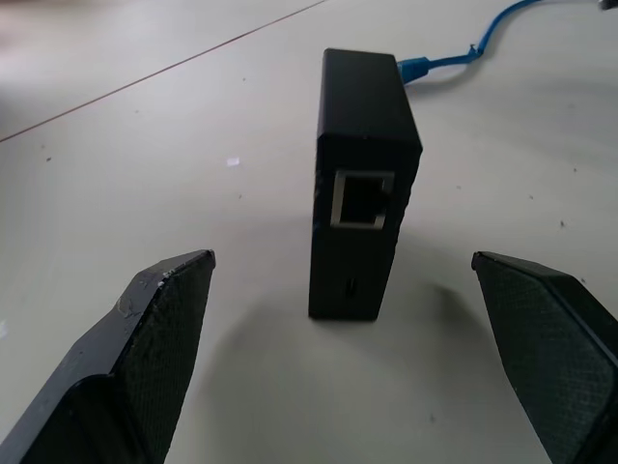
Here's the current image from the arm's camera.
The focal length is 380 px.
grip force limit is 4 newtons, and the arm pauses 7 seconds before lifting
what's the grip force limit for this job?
4 newtons

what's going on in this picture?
a black box with a square port on its front stands upright on a speckled white surface between two dark gripper fingers, with a blue cable behind it.

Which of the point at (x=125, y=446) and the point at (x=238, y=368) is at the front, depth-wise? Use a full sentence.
Between the point at (x=125, y=446) and the point at (x=238, y=368), the one that comes first in depth is the point at (x=125, y=446).

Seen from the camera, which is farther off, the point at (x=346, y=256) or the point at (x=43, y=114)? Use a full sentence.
Of the point at (x=346, y=256) and the point at (x=43, y=114), the camera is farther from the point at (x=43, y=114).

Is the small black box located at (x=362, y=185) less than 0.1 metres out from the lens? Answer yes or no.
Yes

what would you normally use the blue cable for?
connecting devices to a network

